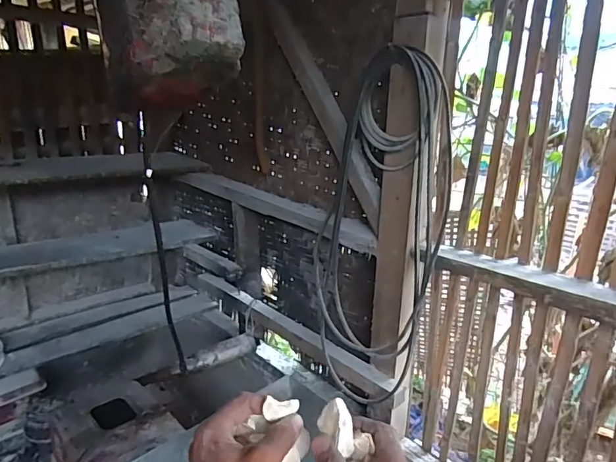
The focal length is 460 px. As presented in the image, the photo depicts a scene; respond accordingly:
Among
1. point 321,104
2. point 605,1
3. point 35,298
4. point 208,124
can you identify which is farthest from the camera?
point 35,298

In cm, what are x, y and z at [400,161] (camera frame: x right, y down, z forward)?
(21.3, -16.0, 104.9)

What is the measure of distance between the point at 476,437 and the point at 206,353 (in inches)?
32.97

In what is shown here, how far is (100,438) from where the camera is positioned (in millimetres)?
1040

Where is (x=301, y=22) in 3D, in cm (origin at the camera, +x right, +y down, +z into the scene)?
(-1.8, -55.4, 120.8)

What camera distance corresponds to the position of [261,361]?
1.658 m

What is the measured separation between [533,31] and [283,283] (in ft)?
3.459

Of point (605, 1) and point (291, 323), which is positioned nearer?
point (605, 1)

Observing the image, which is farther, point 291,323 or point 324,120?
point 291,323

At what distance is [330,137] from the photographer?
1231 millimetres

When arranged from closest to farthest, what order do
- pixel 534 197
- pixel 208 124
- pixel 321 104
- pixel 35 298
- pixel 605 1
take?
pixel 605 1 < pixel 534 197 < pixel 321 104 < pixel 208 124 < pixel 35 298

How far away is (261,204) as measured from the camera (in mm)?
1466

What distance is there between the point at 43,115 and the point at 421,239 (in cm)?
141.4

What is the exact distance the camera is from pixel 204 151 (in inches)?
69.36

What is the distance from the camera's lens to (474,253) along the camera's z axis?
104.9 cm

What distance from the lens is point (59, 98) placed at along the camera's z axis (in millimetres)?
1633

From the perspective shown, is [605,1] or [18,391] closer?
[605,1]

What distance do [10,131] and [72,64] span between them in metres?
0.318

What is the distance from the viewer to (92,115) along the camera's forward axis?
173.1 cm

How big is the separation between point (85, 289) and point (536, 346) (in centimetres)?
182.5

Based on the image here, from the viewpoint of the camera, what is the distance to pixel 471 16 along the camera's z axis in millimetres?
1388

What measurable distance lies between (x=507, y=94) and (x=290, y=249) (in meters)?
0.826

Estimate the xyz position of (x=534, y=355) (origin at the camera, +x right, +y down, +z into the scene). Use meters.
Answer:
(0.510, 0.280, 1.025)
